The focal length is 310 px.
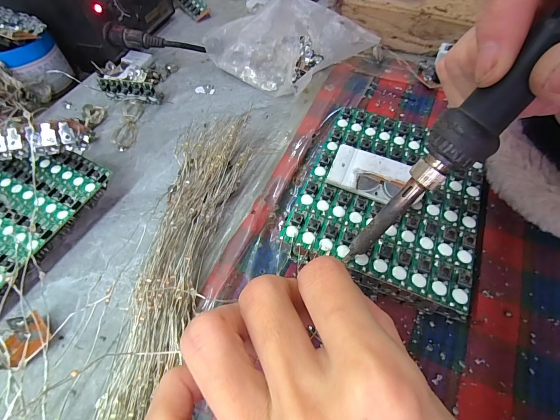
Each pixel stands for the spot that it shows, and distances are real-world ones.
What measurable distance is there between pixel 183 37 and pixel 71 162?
0.641 ft

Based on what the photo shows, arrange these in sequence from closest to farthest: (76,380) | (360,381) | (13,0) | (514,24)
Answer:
(360,381) → (514,24) → (76,380) → (13,0)

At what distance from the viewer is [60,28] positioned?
26.9cm

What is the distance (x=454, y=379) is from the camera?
15.5 cm

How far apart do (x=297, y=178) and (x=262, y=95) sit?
10.0 centimetres

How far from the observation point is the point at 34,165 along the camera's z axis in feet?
0.669

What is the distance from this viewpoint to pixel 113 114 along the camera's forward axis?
26.1cm

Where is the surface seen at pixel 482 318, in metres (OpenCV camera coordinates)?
(0.110, 0.059, 0.171)

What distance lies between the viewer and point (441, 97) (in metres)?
0.271

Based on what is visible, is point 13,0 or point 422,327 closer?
point 422,327

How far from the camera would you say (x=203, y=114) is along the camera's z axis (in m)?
0.261

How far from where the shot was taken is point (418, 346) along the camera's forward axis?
163 mm

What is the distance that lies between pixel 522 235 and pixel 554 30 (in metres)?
0.142

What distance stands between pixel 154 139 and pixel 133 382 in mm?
170

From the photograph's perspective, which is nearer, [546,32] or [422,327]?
[546,32]

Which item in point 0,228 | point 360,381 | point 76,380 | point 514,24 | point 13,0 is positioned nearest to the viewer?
point 360,381

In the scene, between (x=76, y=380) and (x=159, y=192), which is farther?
(x=159, y=192)

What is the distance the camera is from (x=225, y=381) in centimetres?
8.6

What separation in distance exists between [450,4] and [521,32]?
0.251 m

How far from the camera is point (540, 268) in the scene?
185mm

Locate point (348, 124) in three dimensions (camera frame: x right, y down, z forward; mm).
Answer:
(46, -57, 207)

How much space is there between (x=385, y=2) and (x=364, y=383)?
327mm

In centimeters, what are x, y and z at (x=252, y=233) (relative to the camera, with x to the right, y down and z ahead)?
(-1.7, 1.4, 19.4)
